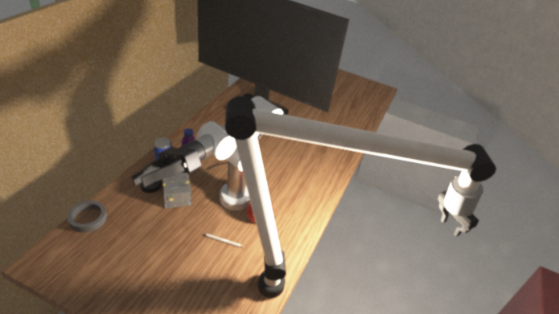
- From the camera, how far is the box at 177,190?
- 1.26 m
- I'd like to know the distance between the monitor at 269,41 and the box at 177,190.
- 0.63 m
- What's the camera's distance to the surface at 73,291?
- 1.05 m
- Need depth of the monitor at 269,41 from the camera.
- 1.49 m
- I want to know how far the surface at 452,173 is from the camera.
- 2.32 m
- Estimate how far from the lens the surface at 148,16 is.
- 1.63 m
